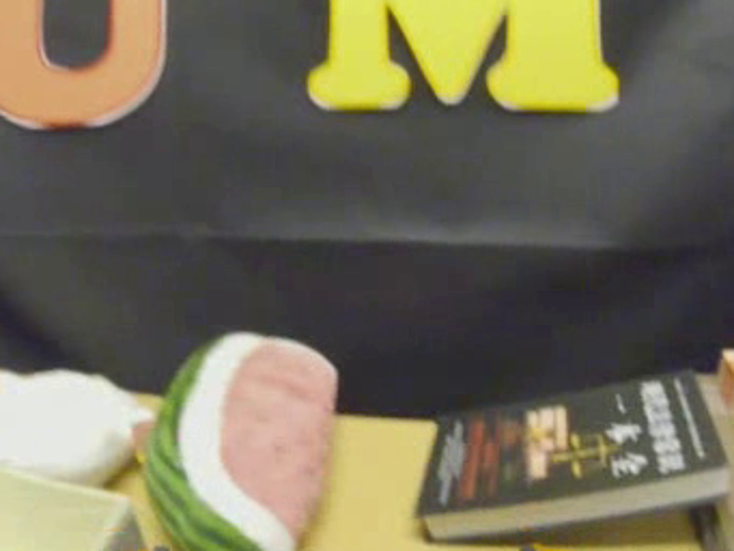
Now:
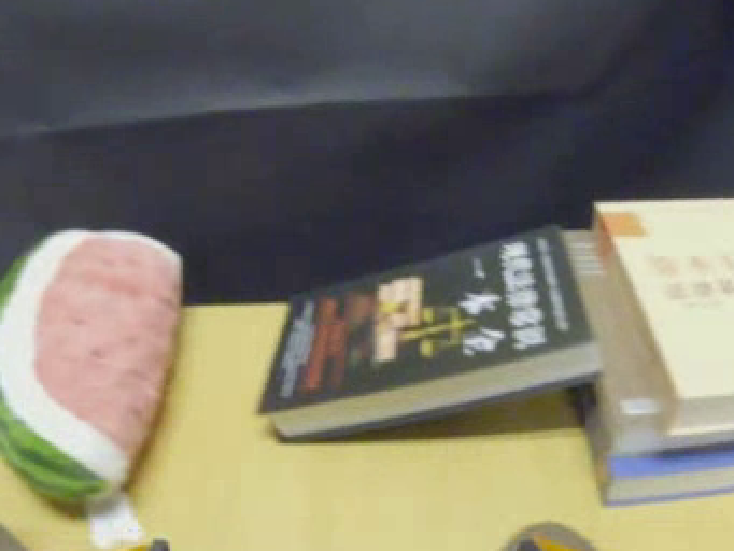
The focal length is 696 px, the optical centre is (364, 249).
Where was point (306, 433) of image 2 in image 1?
[456, 535]
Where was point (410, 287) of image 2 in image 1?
[556, 415]
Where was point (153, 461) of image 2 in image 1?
[310, 550]
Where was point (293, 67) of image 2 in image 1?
[462, 204]
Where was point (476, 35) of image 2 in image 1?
[627, 188]
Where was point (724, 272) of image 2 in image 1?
out of view
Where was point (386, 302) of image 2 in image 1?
[535, 427]
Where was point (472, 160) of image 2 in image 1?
[610, 302]
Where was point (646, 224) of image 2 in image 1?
out of view
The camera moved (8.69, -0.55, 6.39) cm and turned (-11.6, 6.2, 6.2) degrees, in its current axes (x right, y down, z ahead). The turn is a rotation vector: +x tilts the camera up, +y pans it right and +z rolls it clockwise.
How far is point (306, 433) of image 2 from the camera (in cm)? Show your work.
Same point in image 1: (456, 535)
Lens distortion: too large to triangulate
Depth ~ 53.6 cm
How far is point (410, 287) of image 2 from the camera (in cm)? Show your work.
Same point in image 1: (556, 415)
Lens distortion: too large to triangulate
Depth ~ 60.8 cm
